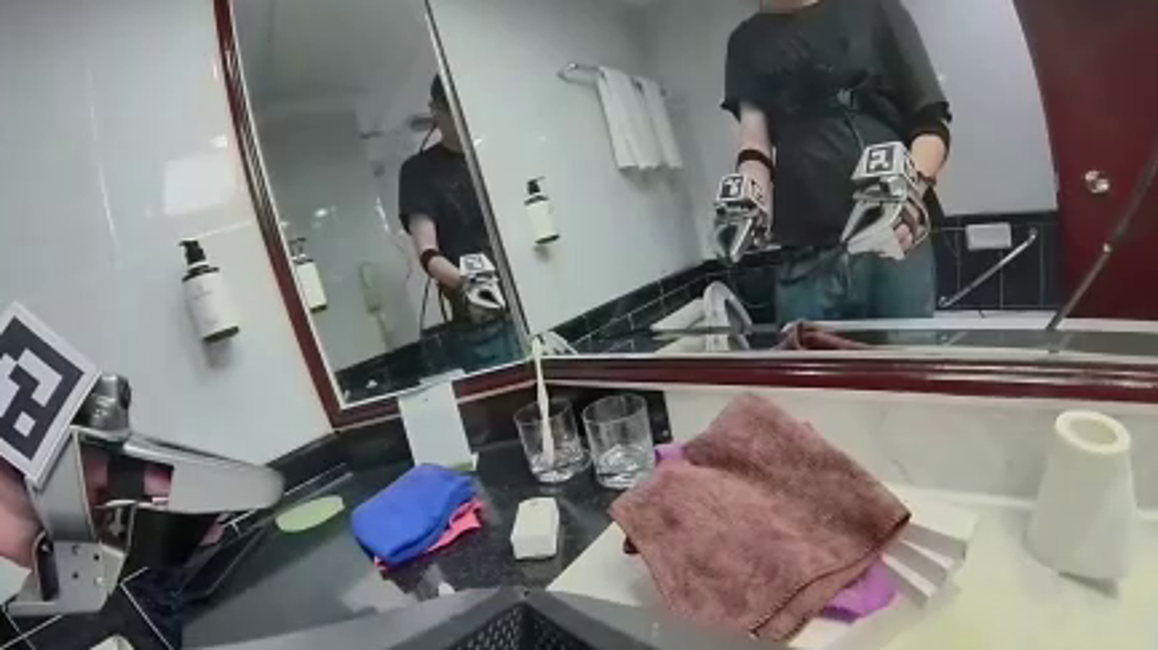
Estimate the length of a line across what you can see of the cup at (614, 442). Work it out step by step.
Actual size ≈ 7.4 cm
Endpoints: (589, 447), (652, 436)
Size in the image = √((652 - 589)² + (447 - 436)²) = 64 px
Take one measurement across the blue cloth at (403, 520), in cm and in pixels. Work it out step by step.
Actual size ≈ 15.4 cm
Endpoints: (364, 549), (464, 477)
Size in the image = √((464 - 364)² + (549 - 477)²) = 123 px
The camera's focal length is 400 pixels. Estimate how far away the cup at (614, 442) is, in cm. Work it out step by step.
Depth = focal length · actual size / size in the image = 400 · 7.4 / 64 = 46.2 cm
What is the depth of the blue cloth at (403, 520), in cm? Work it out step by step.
Depth = focal length · actual size / size in the image = 400 · 15.4 / 123 = 50.1 cm
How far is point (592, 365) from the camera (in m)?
0.54
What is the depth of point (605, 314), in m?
1.25
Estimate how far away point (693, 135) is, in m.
1.53
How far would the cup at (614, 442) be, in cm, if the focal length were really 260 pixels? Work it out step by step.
Depth = focal length · actual size / size in the image = 260 · 7.4 / 64 = 30.1 cm
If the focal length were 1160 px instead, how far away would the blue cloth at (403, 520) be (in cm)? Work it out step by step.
Depth = focal length · actual size / size in the image = 1160 · 15.4 / 123 = 145.2 cm
